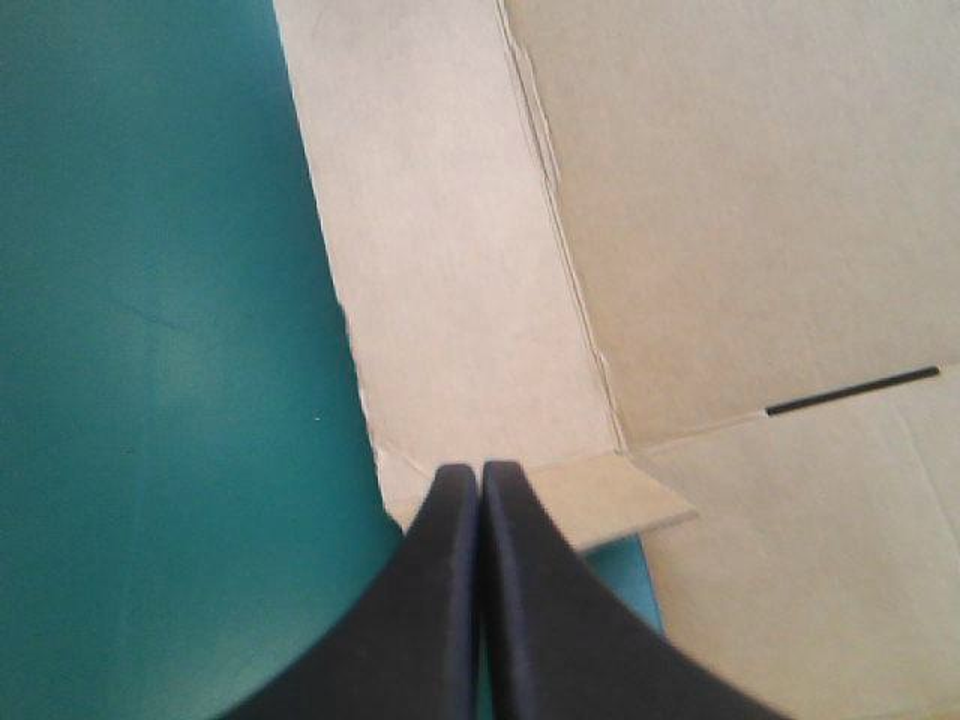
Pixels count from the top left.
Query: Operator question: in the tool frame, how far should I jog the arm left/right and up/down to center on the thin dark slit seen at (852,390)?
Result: 15.3 cm to the right / 6.1 cm down
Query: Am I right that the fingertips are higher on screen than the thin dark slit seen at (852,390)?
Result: no
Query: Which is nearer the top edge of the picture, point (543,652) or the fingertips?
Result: the fingertips
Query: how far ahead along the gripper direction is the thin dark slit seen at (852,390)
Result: 17.1 cm
